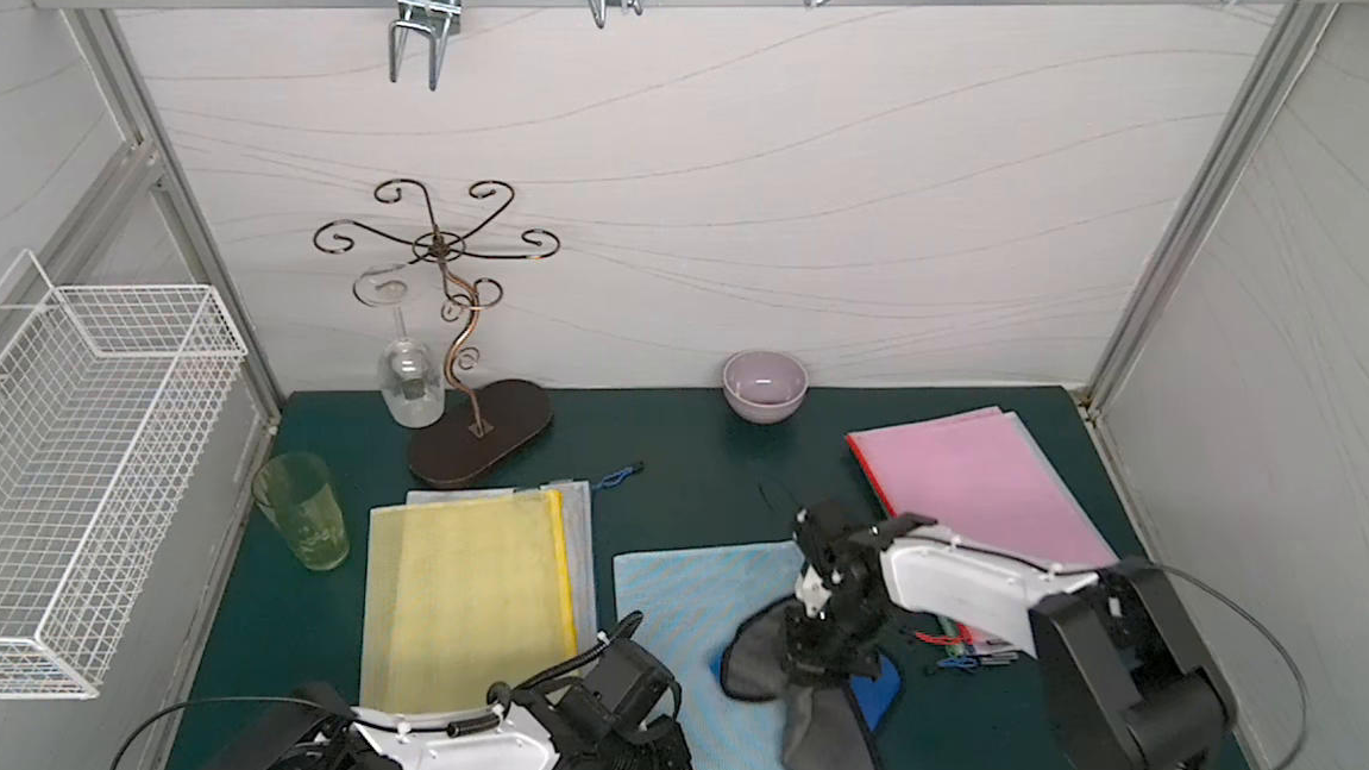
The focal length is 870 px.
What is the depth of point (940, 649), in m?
0.986
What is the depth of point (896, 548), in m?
0.711
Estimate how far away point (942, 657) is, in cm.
97.4
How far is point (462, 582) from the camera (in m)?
1.040
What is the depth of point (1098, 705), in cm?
52.1
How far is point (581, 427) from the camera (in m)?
1.227
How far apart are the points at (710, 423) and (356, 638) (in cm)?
56.1
